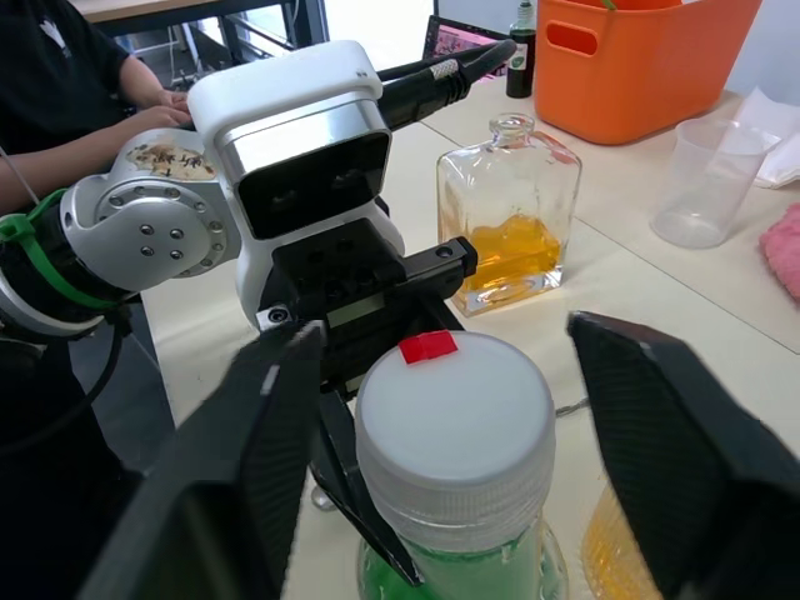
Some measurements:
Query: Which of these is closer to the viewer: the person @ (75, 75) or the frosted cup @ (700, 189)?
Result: The frosted cup
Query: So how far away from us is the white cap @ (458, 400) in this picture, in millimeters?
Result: 92 millimeters
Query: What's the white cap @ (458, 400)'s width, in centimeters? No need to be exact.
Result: 4 centimeters
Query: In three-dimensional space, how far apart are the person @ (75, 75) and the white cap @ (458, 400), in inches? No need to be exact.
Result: 45 inches
